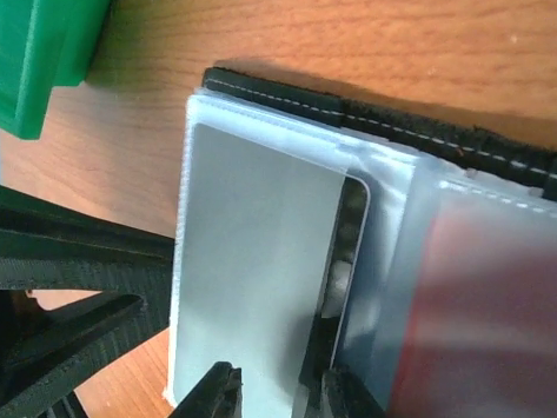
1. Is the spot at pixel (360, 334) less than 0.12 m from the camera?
Yep.
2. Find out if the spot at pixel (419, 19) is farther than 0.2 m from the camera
Nope.
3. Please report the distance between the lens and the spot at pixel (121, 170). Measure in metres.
Approx. 0.204 m.
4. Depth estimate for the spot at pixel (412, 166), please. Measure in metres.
Approx. 0.075 m.
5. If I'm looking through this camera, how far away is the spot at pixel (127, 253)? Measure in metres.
Approx. 0.128 m.
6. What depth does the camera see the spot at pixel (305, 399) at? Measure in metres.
Approx. 0.096 m.
